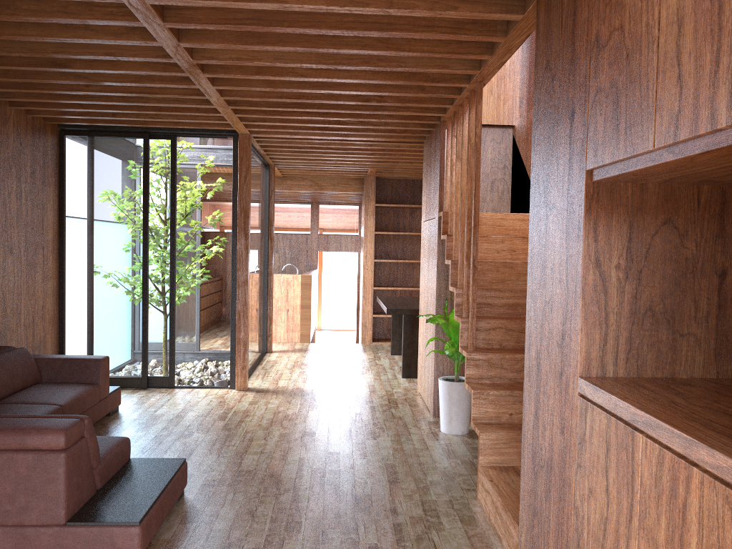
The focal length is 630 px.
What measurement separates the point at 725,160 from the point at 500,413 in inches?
90.9

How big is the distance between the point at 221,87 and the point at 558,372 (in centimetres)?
286

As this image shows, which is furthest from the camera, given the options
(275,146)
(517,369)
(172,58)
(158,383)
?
(275,146)

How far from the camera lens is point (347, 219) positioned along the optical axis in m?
11.2

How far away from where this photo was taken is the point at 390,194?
9.00 meters

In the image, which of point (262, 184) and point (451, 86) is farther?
point (262, 184)

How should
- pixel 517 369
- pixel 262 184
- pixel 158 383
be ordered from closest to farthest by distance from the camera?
pixel 517 369 → pixel 158 383 → pixel 262 184

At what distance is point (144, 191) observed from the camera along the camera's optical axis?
5595 millimetres

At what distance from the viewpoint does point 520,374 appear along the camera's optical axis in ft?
12.2

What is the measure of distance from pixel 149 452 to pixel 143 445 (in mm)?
164

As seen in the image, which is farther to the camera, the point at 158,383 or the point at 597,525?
the point at 158,383

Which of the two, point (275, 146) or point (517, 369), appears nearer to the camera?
point (517, 369)

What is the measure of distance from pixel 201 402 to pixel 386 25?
11.6 feet

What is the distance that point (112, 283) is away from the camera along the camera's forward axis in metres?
5.63

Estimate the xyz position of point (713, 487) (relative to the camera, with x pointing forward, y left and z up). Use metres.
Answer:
(1.26, -0.67, -0.42)

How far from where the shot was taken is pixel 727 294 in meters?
2.00

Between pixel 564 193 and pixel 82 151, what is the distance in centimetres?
477

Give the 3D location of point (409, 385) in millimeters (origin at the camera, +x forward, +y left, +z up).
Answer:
(6089, -323, -1033)

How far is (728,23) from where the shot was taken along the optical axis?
124 cm

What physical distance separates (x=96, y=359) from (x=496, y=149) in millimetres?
3822

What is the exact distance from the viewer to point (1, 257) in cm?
463

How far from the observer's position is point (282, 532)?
2.88 meters

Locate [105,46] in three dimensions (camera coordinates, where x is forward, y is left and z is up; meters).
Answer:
(3.38, 1.45, 1.24)
